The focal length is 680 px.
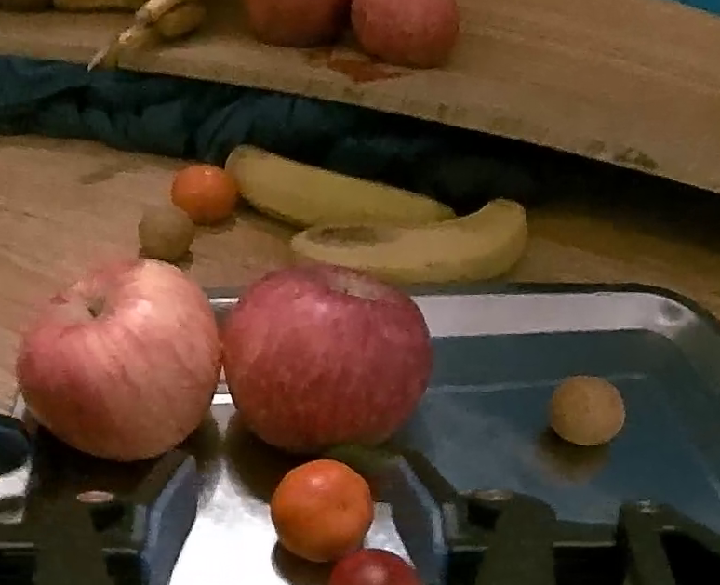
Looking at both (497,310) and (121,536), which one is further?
(497,310)

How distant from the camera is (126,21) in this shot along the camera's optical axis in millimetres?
430

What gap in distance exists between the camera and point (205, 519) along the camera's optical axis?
0.201 m

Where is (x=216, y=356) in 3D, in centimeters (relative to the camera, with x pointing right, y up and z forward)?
(-4.4, -2.0, 20.9)

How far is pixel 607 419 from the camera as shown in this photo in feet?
0.773

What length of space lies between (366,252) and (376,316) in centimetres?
9.3

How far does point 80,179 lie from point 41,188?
2.4cm

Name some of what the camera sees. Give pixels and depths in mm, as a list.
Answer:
- small orange [322, 510]: 184 mm
- small brown fruit [586, 409]: 236 mm

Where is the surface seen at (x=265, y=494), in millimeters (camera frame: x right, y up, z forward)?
(-29, -65, 212)

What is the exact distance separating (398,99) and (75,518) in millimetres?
308

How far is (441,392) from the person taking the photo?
0.860 ft

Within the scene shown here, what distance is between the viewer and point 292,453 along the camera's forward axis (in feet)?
0.748

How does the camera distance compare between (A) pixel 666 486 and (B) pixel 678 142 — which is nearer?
(A) pixel 666 486

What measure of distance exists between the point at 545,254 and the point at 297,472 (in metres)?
0.222

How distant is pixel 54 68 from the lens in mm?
391

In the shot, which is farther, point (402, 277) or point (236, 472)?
point (402, 277)

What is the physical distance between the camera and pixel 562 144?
348 mm

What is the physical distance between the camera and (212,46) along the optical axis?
392 mm
